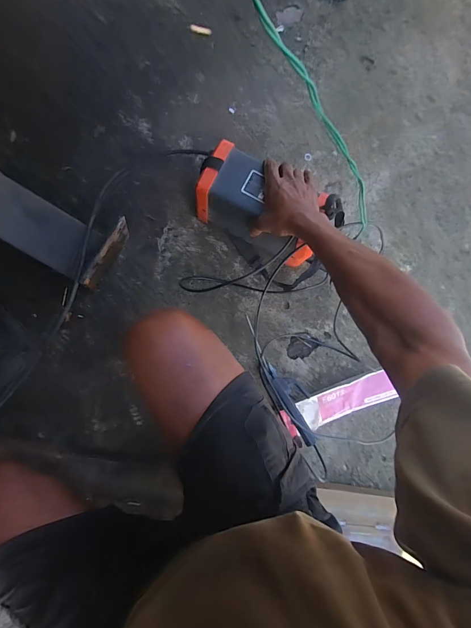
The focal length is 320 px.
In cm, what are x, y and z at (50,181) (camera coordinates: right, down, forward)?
(-37.6, -26.9, 62.7)

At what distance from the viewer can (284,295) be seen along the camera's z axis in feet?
2.41

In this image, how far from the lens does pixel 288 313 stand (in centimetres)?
74.0

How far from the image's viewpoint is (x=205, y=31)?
2.300 ft

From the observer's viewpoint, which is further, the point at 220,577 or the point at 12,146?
the point at 12,146

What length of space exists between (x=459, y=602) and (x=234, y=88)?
2.836 ft

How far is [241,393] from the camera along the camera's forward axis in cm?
41.2

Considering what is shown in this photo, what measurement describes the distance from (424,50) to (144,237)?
82.8 centimetres

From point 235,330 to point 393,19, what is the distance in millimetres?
850

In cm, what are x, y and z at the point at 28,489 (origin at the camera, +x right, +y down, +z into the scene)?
(-32.5, 27.4, 48.5)

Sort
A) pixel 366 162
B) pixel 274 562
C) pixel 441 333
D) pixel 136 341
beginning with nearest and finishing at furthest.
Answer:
pixel 274 562 < pixel 441 333 < pixel 136 341 < pixel 366 162

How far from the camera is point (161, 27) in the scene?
0.68m

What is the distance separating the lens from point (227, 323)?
70.1cm

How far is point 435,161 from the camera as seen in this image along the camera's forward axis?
0.82 meters

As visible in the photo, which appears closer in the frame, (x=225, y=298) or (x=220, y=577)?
(x=220, y=577)

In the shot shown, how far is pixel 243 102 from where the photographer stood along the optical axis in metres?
0.72

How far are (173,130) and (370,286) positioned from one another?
0.57m

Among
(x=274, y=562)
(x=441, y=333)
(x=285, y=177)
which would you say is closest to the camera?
(x=274, y=562)

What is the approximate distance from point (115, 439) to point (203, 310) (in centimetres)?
32.2

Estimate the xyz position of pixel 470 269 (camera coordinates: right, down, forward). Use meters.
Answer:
(0.604, -0.117, 0.852)

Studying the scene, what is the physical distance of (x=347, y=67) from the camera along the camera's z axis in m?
0.77

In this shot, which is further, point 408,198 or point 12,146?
point 408,198

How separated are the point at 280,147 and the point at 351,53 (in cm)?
29.2
